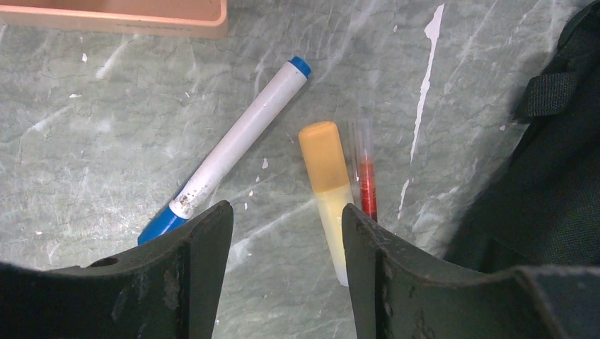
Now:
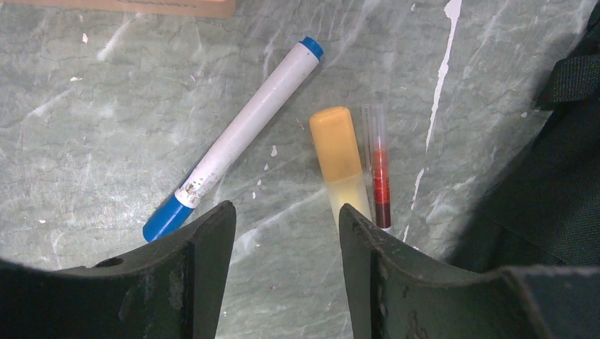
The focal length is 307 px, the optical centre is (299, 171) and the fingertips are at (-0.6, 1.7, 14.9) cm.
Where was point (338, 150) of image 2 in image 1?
[326, 162]
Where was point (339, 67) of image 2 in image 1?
[326, 84]
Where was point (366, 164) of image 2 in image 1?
[353, 176]
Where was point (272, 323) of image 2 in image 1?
[264, 331]
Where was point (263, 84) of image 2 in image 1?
[254, 100]
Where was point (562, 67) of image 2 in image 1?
[535, 84]
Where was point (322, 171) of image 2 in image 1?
[311, 183]
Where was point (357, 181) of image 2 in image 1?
[345, 192]
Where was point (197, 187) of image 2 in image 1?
[190, 198]
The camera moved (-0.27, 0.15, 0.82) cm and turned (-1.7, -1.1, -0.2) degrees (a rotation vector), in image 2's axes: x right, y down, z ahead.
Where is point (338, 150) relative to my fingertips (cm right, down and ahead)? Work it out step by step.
In image 1: (326, 162)
Lens distortion: small
Without the rotation = (326, 162) rotated by (1.7, 1.1, 0.2) degrees = (332, 153)
Shift in x = 332 - 338 = -6 px, too small to triangulate
Depth ≈ 17.2 cm
Right of the camera = (x - centre x) × depth / focal length = (338 - 299) × 17.2 / 307 = 2.2 cm
Down from the camera = (y - centre y) × depth / focal length = (150 - 171) × 17.2 / 307 = -1.2 cm
Offset = (right, down, depth) - fingertips = (2.2, -1.2, 17.2) - (-0.6, 1.7, 14.9) = (2.8, -2.9, 2.3) cm
Is that point where the fingertips would close? no
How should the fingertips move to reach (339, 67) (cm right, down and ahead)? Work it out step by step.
In image 1: (326, 84)
Lens distortion: small
Without the rotation = (326, 84) rotated by (1.7, 1.1, 0.2) degrees = (333, 74)
Shift in y = 74 - 67 = 7 px, too small to triangulate
Depth ≈ 17.6 cm
Right of the camera = (x - centre x) × depth / focal length = (339 - 299) × 17.6 / 307 = 2.3 cm
Down from the camera = (y - centre y) × depth / focal length = (67 - 171) × 17.6 / 307 = -6.0 cm
Offset = (right, down, depth) - fingertips = (2.3, -6.0, 17.6) - (-0.6, 1.7, 14.9) = (2.9, -7.7, 2.7) cm
Is that point where the fingertips would close? no
